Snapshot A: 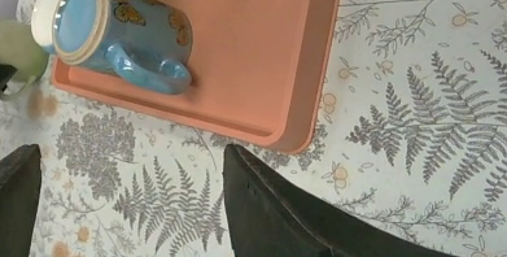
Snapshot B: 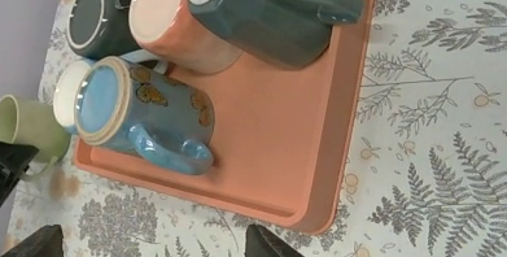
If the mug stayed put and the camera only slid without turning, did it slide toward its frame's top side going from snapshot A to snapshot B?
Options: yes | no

yes

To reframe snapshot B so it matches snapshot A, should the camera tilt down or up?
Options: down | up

down

